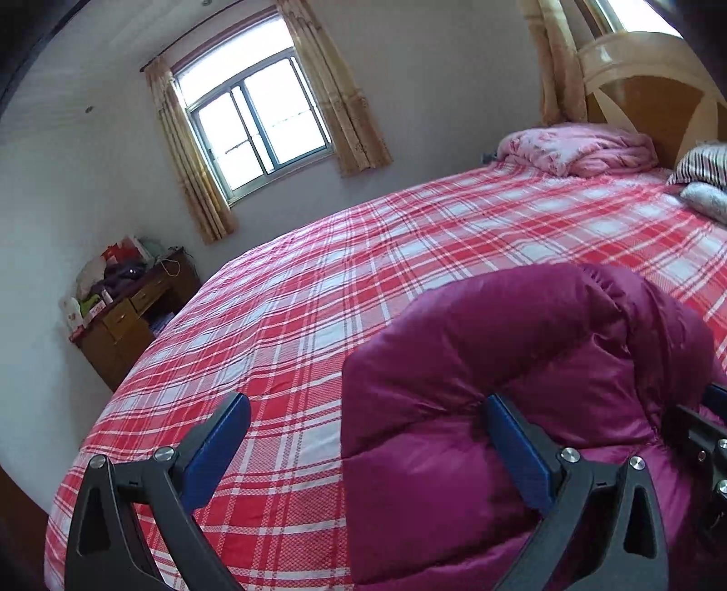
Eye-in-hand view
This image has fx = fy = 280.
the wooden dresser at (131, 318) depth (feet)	4.6
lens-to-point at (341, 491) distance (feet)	0.6
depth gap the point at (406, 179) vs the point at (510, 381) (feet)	5.8
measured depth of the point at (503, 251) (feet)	1.3
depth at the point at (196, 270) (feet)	7.3
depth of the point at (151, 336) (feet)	5.0
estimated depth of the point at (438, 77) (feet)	4.7
